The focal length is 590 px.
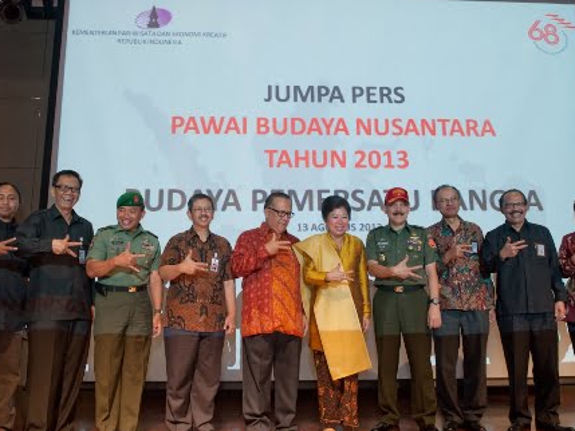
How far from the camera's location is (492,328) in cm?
412

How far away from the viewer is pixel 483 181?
4092 mm

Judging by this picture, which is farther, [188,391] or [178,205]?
[178,205]

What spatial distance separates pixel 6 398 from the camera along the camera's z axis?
297 centimetres

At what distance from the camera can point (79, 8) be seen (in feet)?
13.9

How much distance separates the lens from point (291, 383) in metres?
3.14

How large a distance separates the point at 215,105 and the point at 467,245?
1940 millimetres

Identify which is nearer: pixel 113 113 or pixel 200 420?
pixel 200 420

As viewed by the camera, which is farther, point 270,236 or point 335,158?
point 335,158

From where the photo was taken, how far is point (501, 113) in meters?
4.21

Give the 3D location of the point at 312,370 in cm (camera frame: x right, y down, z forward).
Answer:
(17, 103, 395)

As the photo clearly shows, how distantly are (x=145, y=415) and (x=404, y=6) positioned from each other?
3.39m

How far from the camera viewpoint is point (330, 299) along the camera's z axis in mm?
3124

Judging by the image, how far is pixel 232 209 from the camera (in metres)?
3.97

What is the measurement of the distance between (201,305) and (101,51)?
2105 millimetres

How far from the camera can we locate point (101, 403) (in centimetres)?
298

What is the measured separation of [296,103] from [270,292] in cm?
159

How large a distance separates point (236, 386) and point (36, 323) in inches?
57.2

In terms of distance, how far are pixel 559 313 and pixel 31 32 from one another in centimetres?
455

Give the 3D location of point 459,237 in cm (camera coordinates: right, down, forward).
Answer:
(99, 13, 341)

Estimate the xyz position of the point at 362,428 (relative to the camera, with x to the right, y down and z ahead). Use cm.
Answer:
(42, 119, 331)
